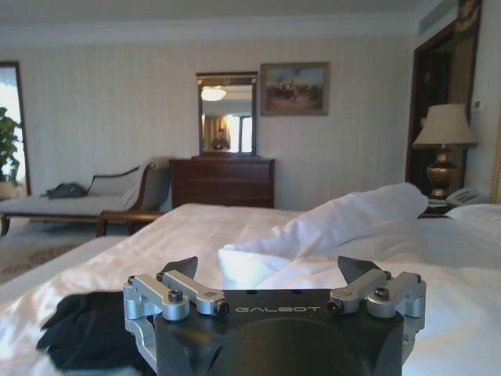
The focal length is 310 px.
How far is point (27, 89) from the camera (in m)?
3.692
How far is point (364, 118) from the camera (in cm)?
342.7
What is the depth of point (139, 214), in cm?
192.4
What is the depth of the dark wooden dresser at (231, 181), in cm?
327.5
